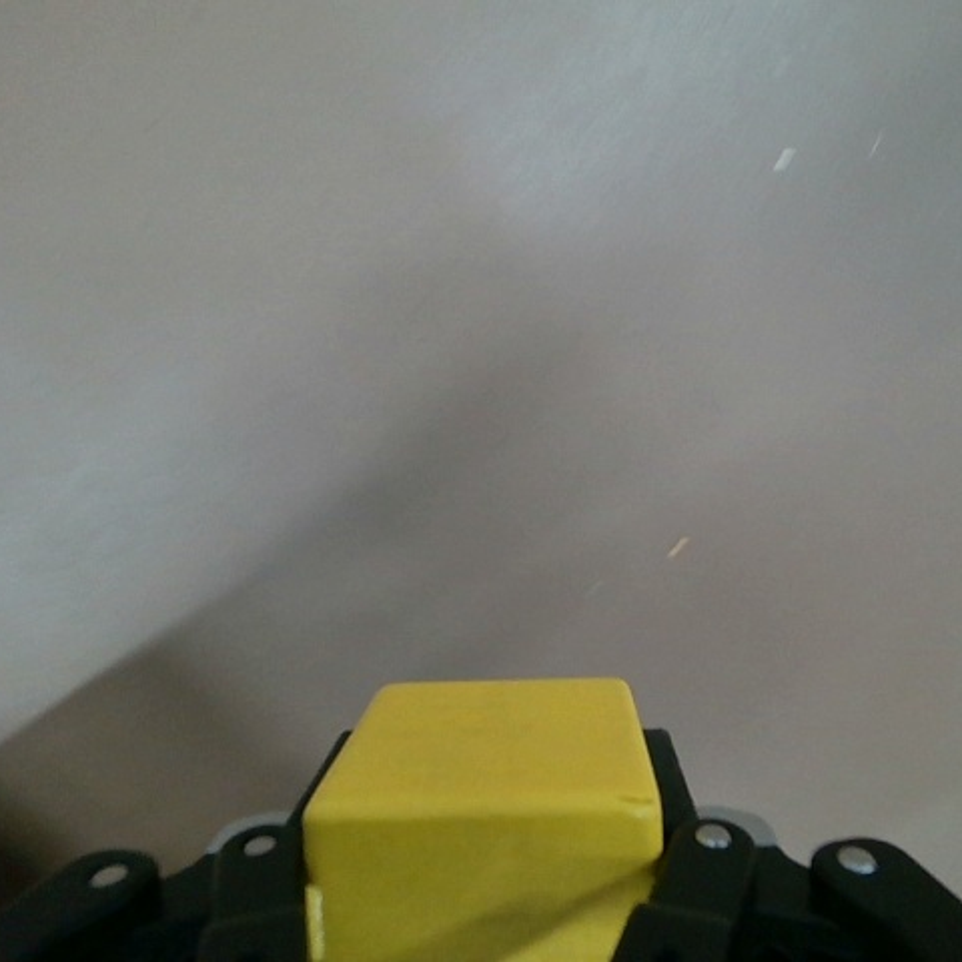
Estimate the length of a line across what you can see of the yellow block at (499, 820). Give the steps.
Actual span: about 4.9 cm
Edge pixels: (303, 820), (660, 820)
Apparent span = 660 - 303 = 357 px
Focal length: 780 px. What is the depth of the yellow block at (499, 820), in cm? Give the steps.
Distance = focal length * actual span / apparent span = 780 * 4.9 / 357 = 10.7 cm
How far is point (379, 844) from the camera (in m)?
0.105
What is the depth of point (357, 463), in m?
0.347
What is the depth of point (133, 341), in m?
0.328
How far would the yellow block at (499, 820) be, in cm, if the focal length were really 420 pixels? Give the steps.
Distance = focal length * actual span / apparent span = 420 * 4.9 / 357 = 5.8 cm
